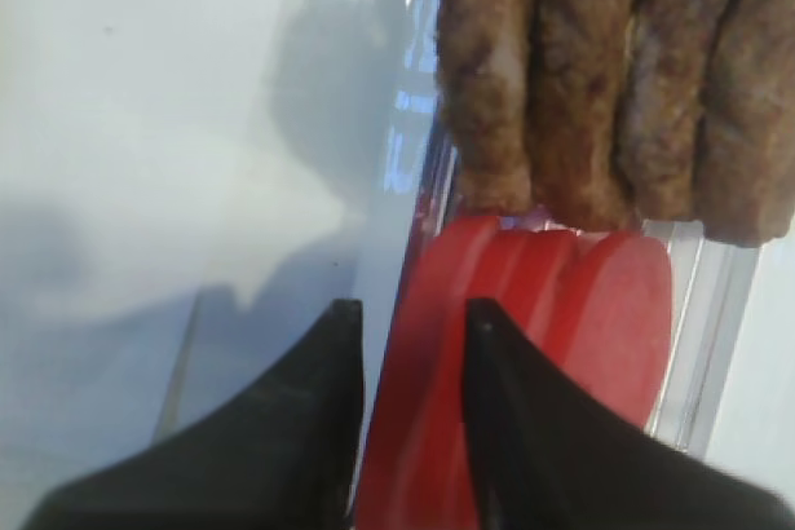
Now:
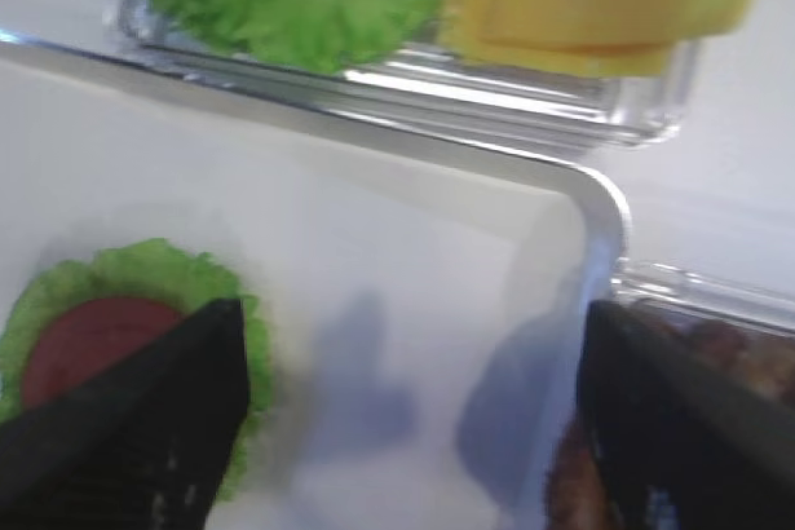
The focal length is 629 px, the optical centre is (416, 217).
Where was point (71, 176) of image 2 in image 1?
out of view
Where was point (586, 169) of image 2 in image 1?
out of view
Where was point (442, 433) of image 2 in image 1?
[238, 93]
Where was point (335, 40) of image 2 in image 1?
out of view
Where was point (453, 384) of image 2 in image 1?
[250, 12]
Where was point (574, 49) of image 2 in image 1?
out of view
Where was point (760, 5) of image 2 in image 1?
out of view
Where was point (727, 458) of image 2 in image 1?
on the gripper
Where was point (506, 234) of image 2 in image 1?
out of view
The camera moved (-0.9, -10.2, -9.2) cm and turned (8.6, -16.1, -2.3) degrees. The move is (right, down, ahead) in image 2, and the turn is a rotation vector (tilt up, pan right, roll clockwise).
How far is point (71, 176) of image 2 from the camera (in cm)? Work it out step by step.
Match in image 1: out of view, so can't triangulate
Depth by eye ~ 28.5 cm
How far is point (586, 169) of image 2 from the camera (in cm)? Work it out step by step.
Match in image 1: out of view, so can't triangulate
Depth by eye ~ 24.8 cm
